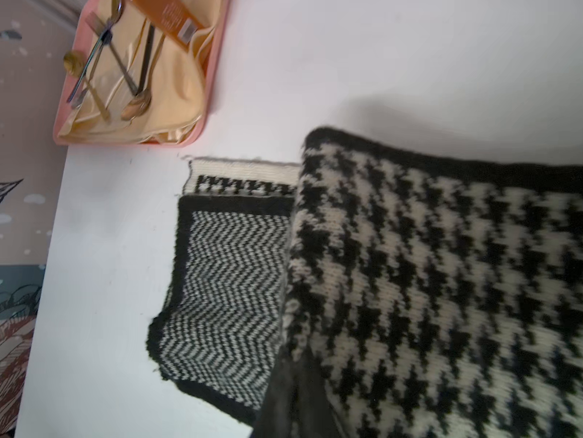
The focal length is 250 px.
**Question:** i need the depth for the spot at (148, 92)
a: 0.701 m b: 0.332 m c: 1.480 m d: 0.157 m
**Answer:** b: 0.332 m

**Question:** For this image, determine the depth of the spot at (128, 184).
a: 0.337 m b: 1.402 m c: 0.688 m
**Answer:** a: 0.337 m

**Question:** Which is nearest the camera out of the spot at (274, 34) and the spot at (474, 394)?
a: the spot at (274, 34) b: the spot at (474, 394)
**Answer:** b: the spot at (474, 394)

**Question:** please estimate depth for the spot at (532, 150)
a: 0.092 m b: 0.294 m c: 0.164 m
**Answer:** c: 0.164 m

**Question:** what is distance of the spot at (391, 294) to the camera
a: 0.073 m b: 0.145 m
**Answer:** b: 0.145 m

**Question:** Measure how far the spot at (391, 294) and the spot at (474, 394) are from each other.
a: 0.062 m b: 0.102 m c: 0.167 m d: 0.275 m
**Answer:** a: 0.062 m

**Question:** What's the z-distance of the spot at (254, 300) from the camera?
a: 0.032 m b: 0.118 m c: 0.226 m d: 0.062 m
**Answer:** c: 0.226 m

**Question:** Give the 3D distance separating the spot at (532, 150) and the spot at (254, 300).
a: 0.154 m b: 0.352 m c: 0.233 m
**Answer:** c: 0.233 m

